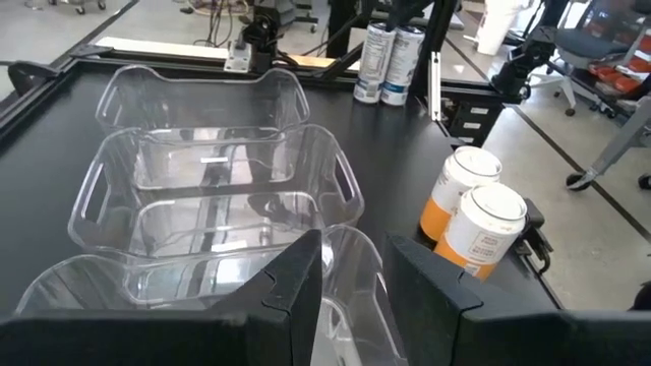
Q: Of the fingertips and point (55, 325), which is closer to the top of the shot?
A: The fingertips.
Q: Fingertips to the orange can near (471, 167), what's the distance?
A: 29.8 centimetres.
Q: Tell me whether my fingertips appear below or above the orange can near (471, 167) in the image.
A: Below.
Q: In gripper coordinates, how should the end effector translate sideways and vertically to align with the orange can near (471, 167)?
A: 14.8 centimetres right / 4.9 centimetres down.
